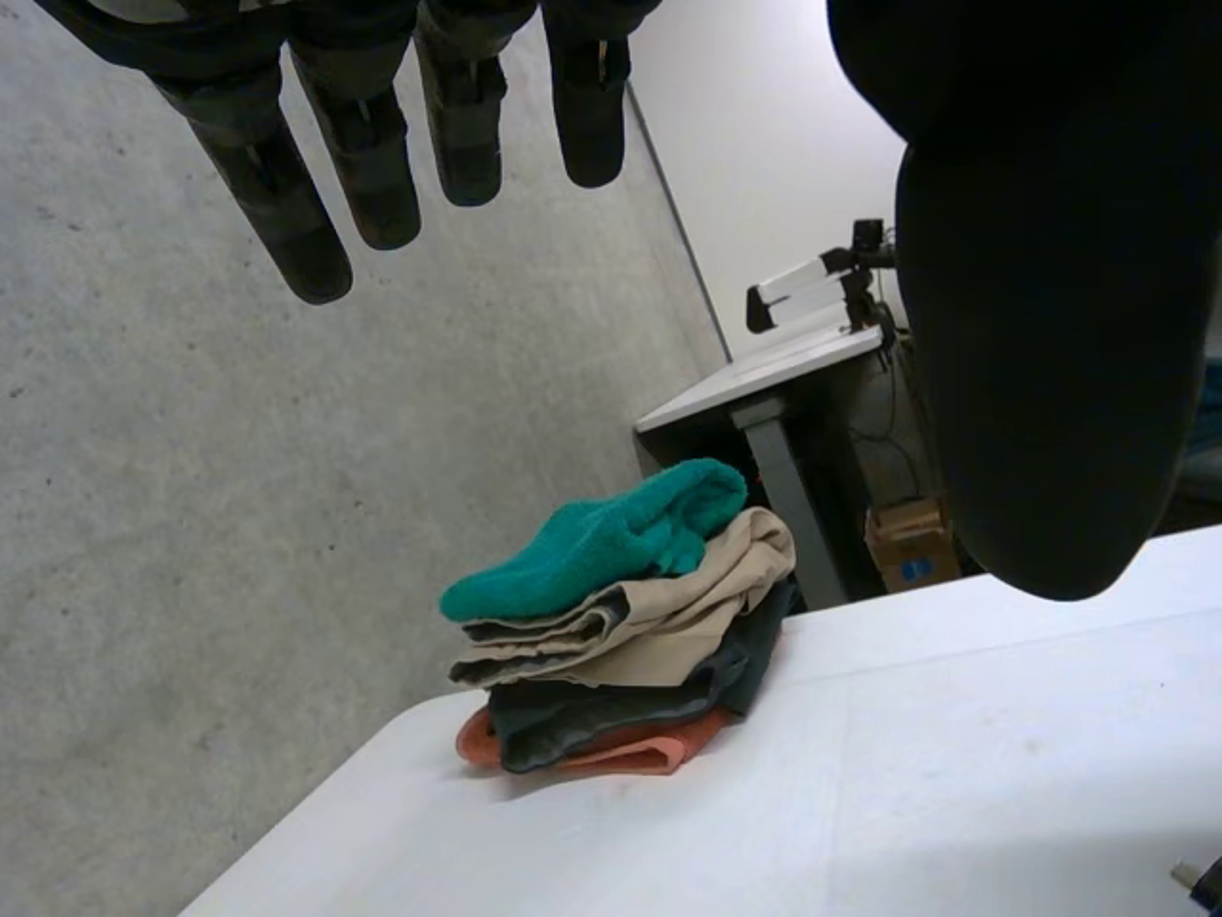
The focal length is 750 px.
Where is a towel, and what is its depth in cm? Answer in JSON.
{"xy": [642, 631], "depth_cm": 51.0}
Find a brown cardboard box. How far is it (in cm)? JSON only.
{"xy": [909, 543], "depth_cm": 175.4}
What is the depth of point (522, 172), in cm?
164.9
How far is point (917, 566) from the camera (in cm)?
175.6
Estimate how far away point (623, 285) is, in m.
2.033
